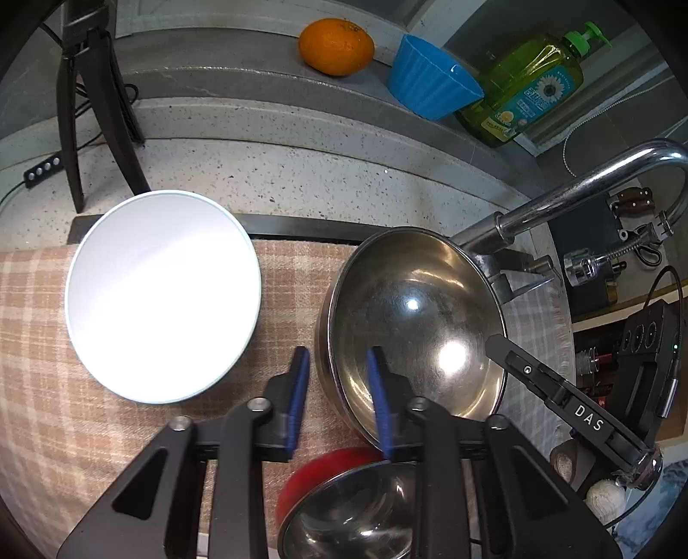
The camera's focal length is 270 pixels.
Compute the depth of the point at (x=554, y=270) in camera coordinates. Answer: approximately 36.9 cm
the point at (x=448, y=425) or the point at (x=544, y=274) nearer to camera Answer: the point at (x=448, y=425)
From the viewpoint of this shot, is the point at (x=197, y=140) under 46 cm away? Return a boolean. Answer: true
Which lies at the greater depth: the point at (x=493, y=198) or the point at (x=293, y=368)? Answer: the point at (x=493, y=198)
From the camera, how far is the point at (x=394, y=440)? Answer: approximately 6.7 cm
Length of the straight line joining the point at (x=293, y=368) and the point at (x=554, y=270)? Answer: approximately 49.7 cm
